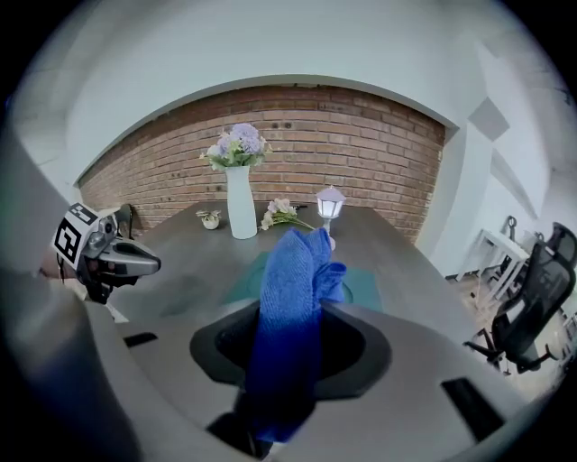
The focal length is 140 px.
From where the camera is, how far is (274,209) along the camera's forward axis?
0.554 m

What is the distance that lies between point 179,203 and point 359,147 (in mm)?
1310

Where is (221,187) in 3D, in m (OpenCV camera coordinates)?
(-0.459, -0.295, 0.816)

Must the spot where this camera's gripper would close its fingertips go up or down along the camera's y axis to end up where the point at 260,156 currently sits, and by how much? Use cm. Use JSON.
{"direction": "up", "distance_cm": 26.1}

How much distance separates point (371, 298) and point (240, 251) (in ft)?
1.174

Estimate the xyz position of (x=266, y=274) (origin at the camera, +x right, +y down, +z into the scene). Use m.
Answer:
(-0.018, 0.031, 0.094)

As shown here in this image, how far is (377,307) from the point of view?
0.569 ft

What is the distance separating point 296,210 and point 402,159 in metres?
0.745

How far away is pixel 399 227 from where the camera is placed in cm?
84.8

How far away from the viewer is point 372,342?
0.139 ft

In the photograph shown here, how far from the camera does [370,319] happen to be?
0.193 feet

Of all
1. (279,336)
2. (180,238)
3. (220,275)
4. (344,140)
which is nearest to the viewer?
(279,336)

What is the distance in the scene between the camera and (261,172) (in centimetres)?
76.4

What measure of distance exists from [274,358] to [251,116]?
92.8 cm

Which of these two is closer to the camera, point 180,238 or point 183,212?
point 180,238

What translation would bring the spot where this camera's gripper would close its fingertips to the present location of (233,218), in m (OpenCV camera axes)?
(-0.181, -0.097, 0.321)

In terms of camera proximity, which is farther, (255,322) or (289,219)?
(289,219)

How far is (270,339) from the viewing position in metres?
0.069

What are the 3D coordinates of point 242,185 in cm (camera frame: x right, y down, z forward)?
(-14.9, -14.2, 39.0)

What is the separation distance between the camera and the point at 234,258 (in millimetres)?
368

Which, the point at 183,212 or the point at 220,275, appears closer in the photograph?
the point at 220,275

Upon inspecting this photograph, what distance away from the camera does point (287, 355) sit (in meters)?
0.065

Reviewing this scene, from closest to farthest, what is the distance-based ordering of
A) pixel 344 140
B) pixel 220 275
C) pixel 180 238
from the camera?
pixel 220 275, pixel 180 238, pixel 344 140

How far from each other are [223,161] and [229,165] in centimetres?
2.1

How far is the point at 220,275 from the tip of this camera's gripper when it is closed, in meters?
0.270

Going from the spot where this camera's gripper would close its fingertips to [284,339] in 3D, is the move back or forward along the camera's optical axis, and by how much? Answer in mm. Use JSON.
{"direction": "back", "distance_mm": 38}

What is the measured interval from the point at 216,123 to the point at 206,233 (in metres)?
0.682
